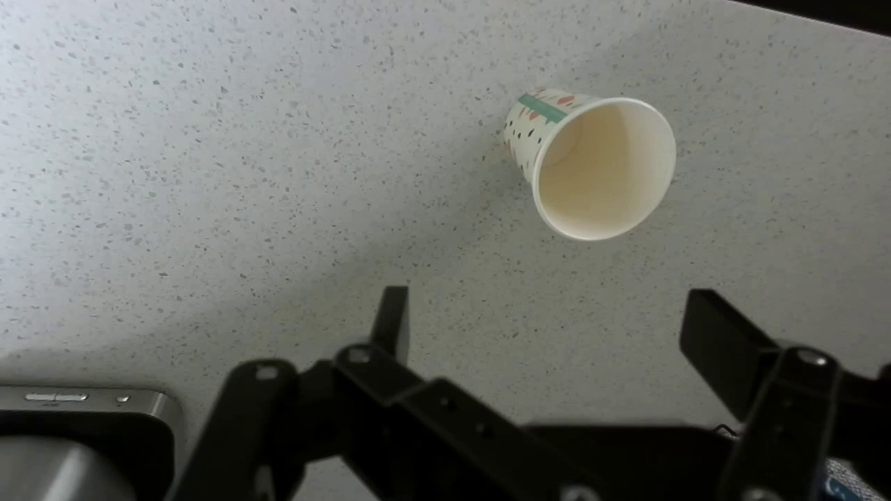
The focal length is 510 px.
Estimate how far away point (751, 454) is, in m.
0.08
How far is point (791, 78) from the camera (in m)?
0.42
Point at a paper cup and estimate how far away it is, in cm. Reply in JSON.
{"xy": [592, 170], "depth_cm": 37.4}
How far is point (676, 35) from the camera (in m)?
0.38
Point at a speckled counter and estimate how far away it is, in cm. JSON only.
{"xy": [243, 173], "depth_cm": 36.9}
